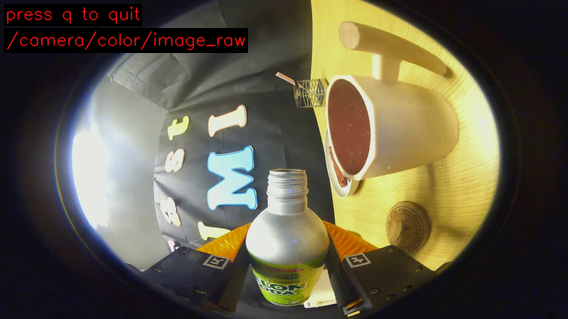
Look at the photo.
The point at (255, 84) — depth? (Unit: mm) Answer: 763
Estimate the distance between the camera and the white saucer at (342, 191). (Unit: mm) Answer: 310
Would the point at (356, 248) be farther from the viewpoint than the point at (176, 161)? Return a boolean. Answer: False
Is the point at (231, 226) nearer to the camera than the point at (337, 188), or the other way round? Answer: point at (337, 188)
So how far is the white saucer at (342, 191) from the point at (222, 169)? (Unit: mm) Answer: 599
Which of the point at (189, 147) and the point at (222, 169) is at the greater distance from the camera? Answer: point at (189, 147)
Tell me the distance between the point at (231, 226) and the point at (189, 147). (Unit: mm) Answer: 638
